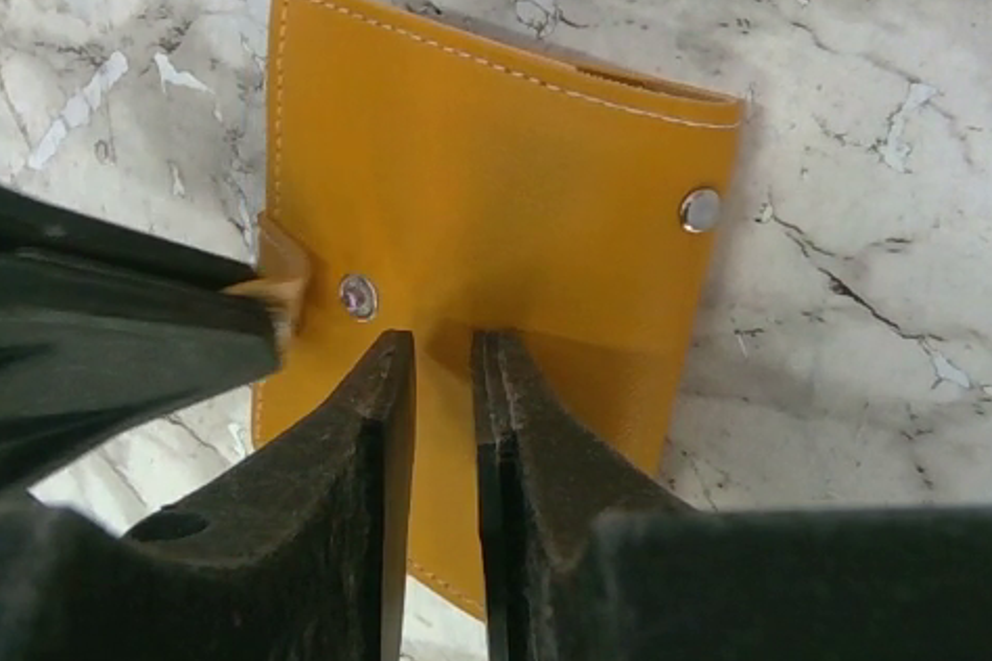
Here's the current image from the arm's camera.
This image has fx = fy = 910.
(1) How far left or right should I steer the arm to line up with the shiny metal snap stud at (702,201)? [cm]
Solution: 3.7 cm to the right
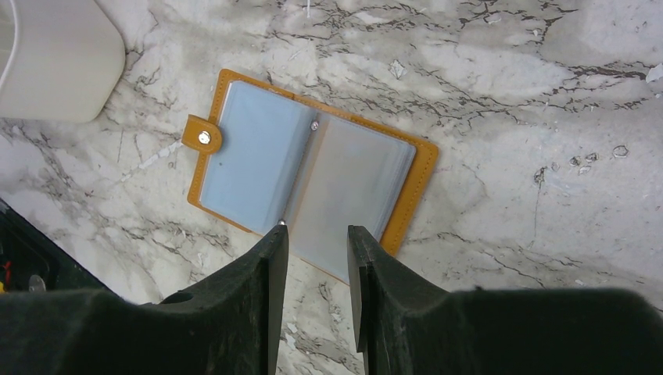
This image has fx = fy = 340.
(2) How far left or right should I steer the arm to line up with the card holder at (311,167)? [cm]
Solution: 0.7 cm to the left
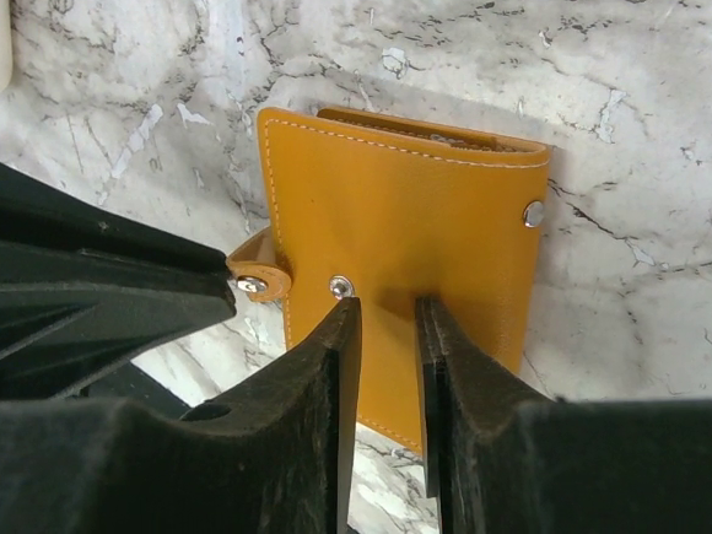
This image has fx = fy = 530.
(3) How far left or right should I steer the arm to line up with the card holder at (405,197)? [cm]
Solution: 0.5 cm to the right
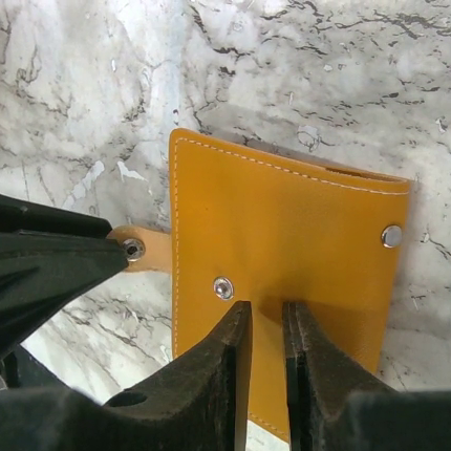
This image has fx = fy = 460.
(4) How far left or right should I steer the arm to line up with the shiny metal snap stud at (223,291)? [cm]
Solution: 1.7 cm to the left
